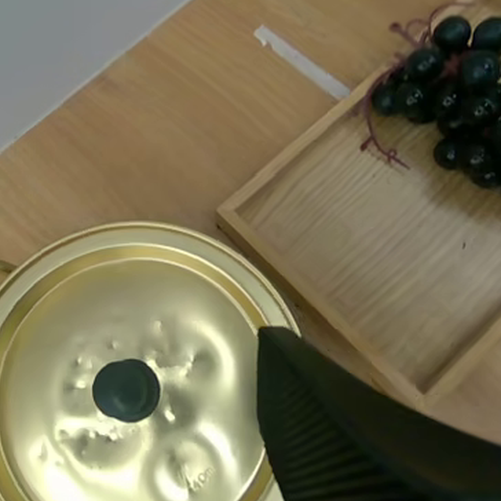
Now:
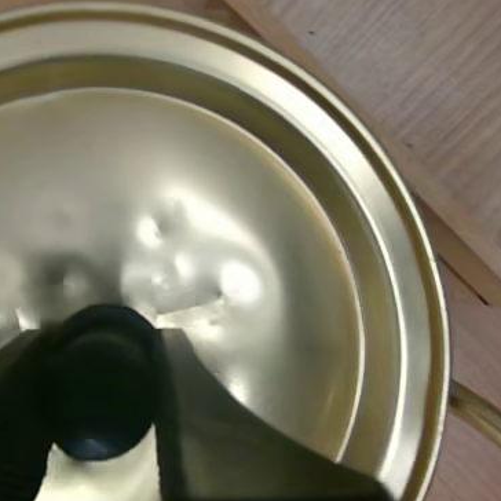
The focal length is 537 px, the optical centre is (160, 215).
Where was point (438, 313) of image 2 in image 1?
hidden
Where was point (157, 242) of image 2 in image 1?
[161, 333]
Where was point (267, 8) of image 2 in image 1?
[250, 222]
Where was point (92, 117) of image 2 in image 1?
[135, 273]
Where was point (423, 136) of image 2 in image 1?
[351, 297]
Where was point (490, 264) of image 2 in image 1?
[389, 379]
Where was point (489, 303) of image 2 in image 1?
hidden
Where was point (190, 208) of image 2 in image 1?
[179, 320]
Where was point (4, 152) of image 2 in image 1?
[93, 288]
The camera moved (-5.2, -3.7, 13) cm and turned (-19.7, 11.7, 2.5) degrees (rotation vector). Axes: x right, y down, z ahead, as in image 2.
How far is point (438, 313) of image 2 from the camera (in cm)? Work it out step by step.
Same point in image 1: hidden, so can't triangulate
Depth ≈ 13.2 cm
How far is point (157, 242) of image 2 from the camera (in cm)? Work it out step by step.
Same point in image 1: (161, 333)
Lens distortion: small
Corrected for the turn = (161, 333) rotated by (19.7, -11.7, -2.5) degrees = (51, 148)
Parallax in x = 51 − 157 = -106 px
Pixels from centre = 51 − 160 = -109 px
Depth = (focal length × move right − pixels from centre × move ahead) ÷ parallax = (537 × (-5.2) − (-109) × 13) ÷ (-106) = (-2792.4 − (-1417)) ÷ (-106) = -1375.4 ÷ (-106) = 13.0 cm
